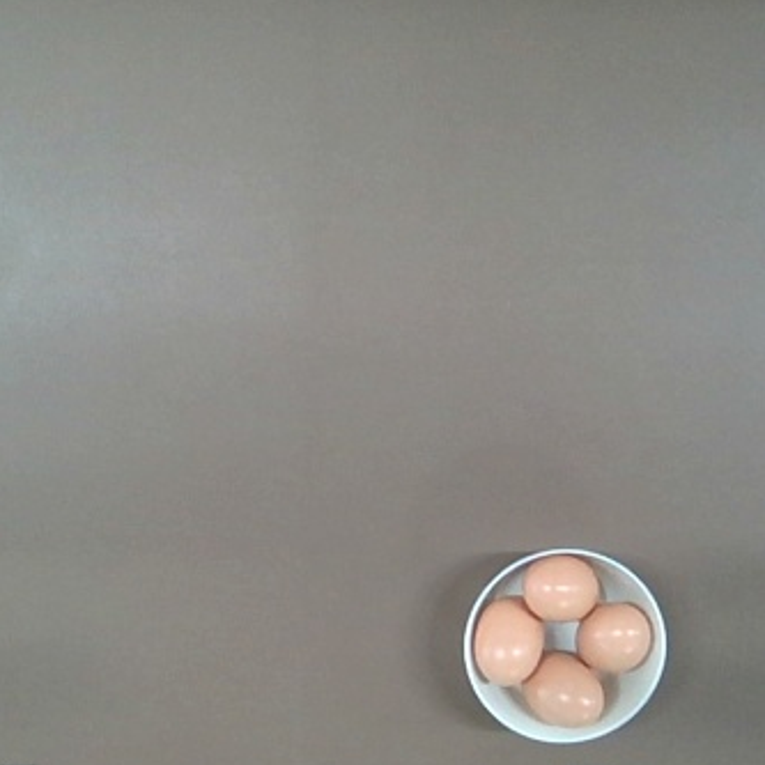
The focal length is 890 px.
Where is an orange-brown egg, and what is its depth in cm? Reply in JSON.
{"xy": [616, 637], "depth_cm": 51.8}
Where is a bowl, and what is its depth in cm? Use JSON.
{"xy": [626, 694], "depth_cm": 53.3}
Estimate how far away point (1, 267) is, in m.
0.557
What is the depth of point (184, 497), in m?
0.570
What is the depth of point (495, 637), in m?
0.525
